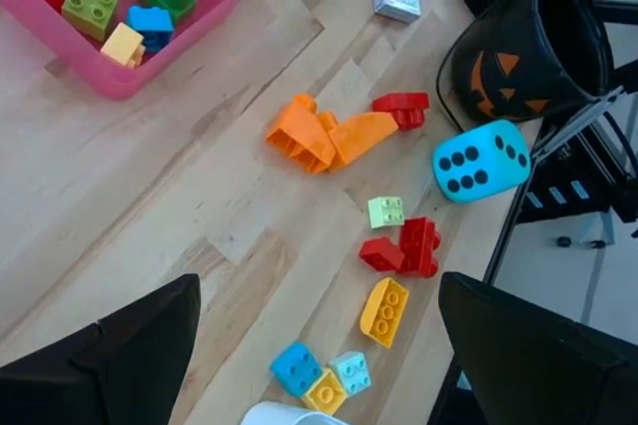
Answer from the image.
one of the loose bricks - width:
4 cm.
